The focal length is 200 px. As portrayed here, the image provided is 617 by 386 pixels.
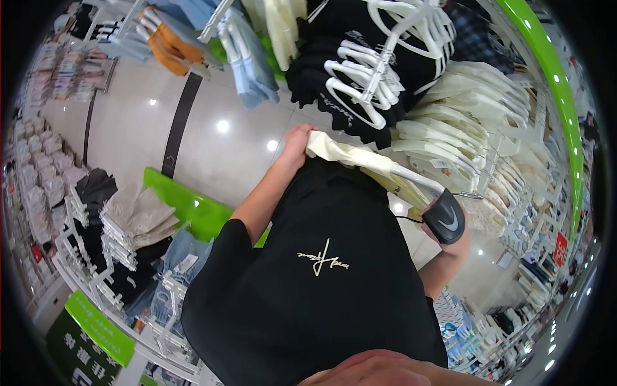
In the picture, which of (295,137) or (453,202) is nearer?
(453,202)

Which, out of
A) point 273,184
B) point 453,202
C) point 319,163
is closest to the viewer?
point 453,202

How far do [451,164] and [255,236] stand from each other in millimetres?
679

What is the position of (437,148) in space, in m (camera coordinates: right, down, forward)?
(0.428, -0.142, 0.523)

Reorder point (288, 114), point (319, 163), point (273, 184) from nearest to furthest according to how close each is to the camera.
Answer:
point (273, 184)
point (319, 163)
point (288, 114)

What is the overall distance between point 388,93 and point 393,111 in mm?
56

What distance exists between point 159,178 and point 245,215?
63.05 inches

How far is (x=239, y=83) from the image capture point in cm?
48.9

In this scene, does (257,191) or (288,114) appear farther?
(288,114)

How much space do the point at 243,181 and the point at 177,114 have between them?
2.830 ft

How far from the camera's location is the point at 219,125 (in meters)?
1.44

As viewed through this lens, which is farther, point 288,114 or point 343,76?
point 288,114

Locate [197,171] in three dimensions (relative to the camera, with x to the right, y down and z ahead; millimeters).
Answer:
(-919, -179, 1516)

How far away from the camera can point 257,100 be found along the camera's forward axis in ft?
2.12

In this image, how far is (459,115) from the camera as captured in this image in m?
0.48

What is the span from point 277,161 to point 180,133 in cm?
140.9

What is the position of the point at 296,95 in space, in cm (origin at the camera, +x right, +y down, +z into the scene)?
(-3.3, -36.5, 68.1)

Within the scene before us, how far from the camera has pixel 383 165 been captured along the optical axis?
0.35m

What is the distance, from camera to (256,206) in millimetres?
446

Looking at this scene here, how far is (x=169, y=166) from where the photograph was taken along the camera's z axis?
1459 millimetres

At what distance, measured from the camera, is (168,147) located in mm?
1432

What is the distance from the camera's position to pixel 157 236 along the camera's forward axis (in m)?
0.76

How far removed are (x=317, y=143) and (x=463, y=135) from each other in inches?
19.84
